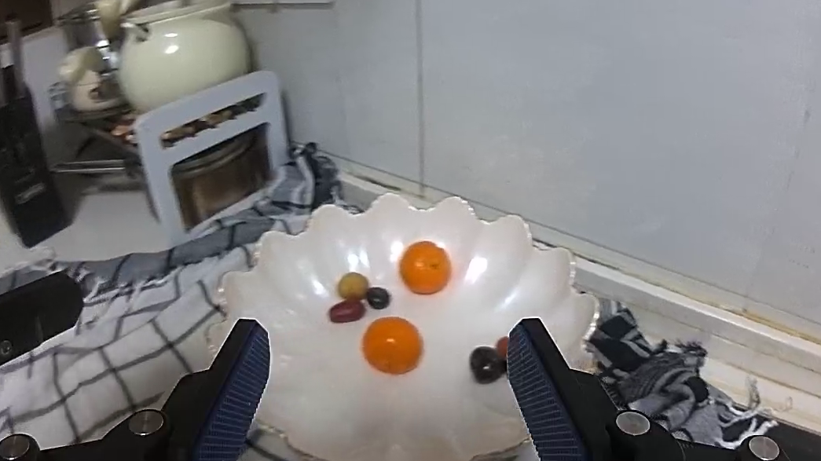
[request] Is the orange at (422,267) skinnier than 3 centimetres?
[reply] No
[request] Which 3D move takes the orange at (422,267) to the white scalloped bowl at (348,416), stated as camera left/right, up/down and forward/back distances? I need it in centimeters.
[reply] Left 5.8 centimetres, then down 9.6 centimetres, then back 9.6 centimetres
